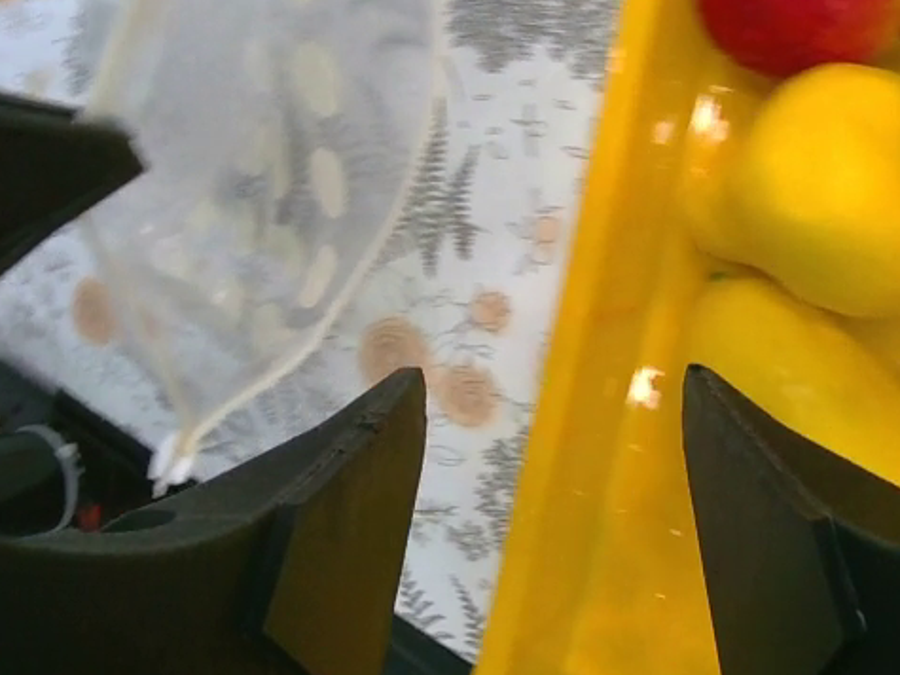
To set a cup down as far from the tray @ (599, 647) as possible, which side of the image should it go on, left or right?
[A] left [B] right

[A] left

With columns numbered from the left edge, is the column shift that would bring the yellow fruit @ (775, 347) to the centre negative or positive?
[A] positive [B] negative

[B] negative

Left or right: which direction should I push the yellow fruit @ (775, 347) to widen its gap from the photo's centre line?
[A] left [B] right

[B] right

